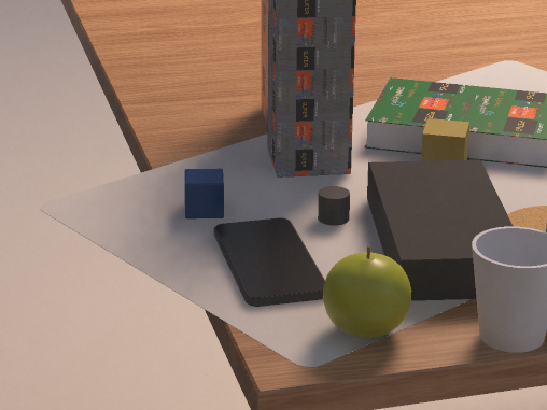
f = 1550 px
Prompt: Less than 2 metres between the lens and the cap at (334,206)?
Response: Yep

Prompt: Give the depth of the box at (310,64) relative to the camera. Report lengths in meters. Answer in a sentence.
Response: From where the picture was taken, the box at (310,64) is about 1.44 metres away.

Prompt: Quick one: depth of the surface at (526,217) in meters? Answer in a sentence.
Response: From the viewpoint of this photo, the surface at (526,217) is 1.40 metres away.

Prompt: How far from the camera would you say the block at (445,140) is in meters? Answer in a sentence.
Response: Along the camera's viewing axis, the block at (445,140) is 1.48 metres out.

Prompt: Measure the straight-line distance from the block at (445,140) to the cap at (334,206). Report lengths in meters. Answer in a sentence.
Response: The actual distance between the block at (445,140) and the cap at (334,206) is close to 0.16 metres.

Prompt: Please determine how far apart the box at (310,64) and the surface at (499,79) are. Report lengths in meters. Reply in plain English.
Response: Straight-line distance, the box at (310,64) to the surface at (499,79): 0.37 metres.

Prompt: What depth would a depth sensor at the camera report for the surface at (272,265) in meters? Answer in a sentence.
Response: The distance from the camera to the surface at (272,265) is 1.30 metres.

